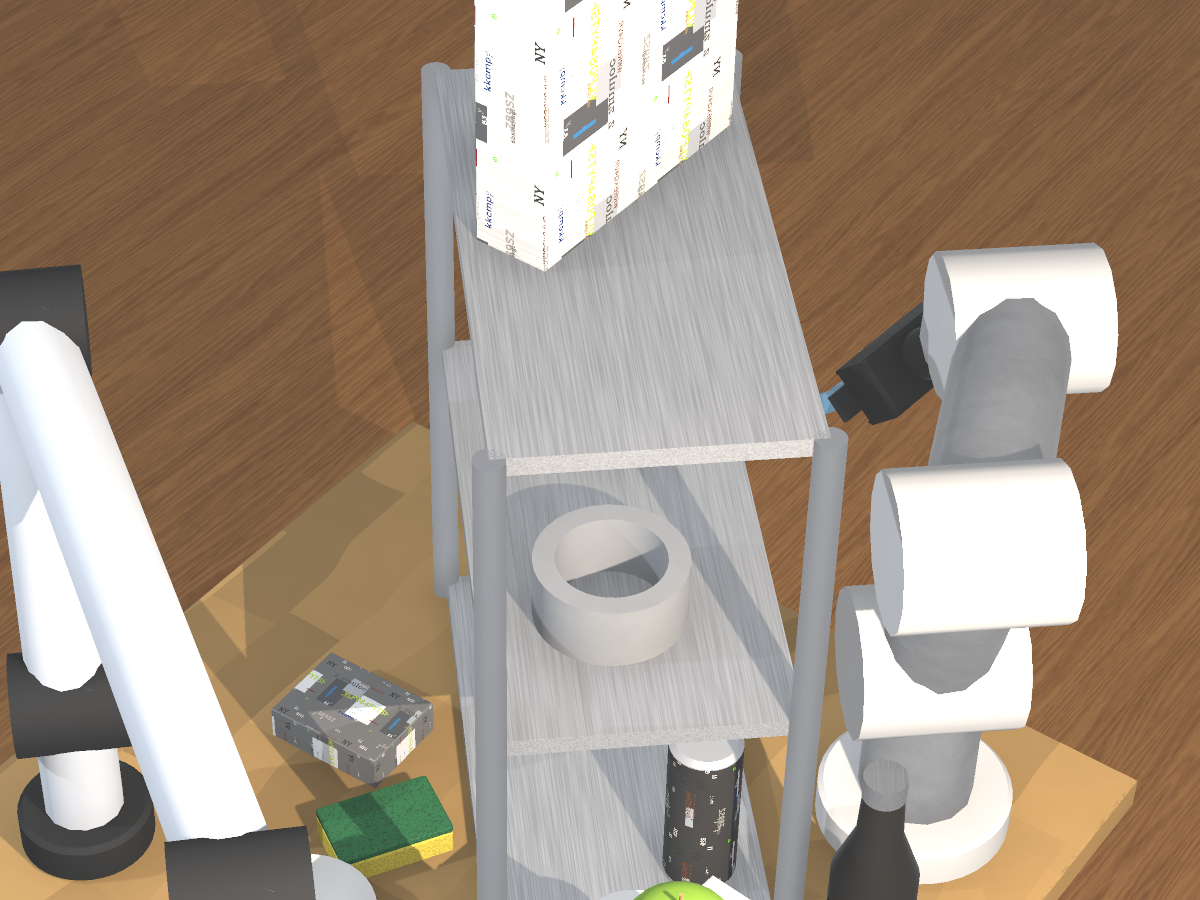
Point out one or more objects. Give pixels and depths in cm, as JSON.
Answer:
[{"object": "box", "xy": [352, 719], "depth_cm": 223.0}, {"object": "sponge", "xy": [386, 827], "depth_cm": 215.2}]

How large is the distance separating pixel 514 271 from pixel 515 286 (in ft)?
0.051

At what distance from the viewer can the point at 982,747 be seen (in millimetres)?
2212

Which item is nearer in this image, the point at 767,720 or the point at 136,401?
the point at 767,720

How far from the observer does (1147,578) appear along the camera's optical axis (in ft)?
10.947

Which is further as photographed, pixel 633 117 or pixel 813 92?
pixel 813 92

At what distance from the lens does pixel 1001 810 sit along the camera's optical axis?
7.104 feet

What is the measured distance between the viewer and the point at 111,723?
205.9cm

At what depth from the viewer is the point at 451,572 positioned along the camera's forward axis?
2.356 meters

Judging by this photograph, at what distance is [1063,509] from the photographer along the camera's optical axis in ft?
6.216

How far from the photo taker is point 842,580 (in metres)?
3.325

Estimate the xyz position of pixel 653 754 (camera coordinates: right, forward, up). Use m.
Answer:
(0.040, 2.230, -0.229)

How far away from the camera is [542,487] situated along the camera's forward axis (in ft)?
6.863

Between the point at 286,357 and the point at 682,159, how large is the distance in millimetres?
1688

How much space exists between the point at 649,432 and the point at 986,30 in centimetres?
253.4

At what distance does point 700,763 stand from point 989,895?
0.261 metres

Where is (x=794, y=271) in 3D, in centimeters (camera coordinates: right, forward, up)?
(24.6, 375.1, 22.6)

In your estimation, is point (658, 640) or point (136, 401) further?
point (136, 401)
